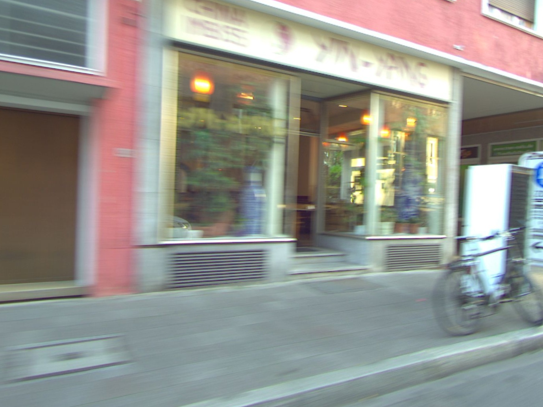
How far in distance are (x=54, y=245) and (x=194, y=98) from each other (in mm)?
2729

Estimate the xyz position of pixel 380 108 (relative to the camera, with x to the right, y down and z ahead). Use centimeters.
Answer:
(234, -197, 852)

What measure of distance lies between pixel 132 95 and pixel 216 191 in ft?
5.60

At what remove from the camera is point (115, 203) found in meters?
4.72

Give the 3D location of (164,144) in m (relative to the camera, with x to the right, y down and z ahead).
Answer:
(-1.43, -0.75, 5.06)

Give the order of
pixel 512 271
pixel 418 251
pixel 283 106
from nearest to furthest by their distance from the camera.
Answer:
1. pixel 512 271
2. pixel 283 106
3. pixel 418 251

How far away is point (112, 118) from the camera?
467cm

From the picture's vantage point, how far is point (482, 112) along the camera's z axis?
11.8 meters

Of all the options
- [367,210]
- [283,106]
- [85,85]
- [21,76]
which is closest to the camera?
[21,76]

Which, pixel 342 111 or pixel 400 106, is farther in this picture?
pixel 342 111

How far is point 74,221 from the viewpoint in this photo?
4732mm

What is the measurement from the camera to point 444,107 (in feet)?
26.0

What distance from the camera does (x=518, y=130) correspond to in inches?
543

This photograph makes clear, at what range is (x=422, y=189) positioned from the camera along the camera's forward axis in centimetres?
863

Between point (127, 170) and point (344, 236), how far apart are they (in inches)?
163

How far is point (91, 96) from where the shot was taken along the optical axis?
4433mm

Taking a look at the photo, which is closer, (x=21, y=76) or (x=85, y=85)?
(x=21, y=76)

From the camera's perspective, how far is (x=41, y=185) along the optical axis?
14.9ft

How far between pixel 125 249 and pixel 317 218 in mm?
3913

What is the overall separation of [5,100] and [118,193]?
1.55m

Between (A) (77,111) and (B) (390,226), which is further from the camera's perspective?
(B) (390,226)

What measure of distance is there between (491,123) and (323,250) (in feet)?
35.9

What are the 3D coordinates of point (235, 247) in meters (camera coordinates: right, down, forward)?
(-0.52, 0.60, 5.57)
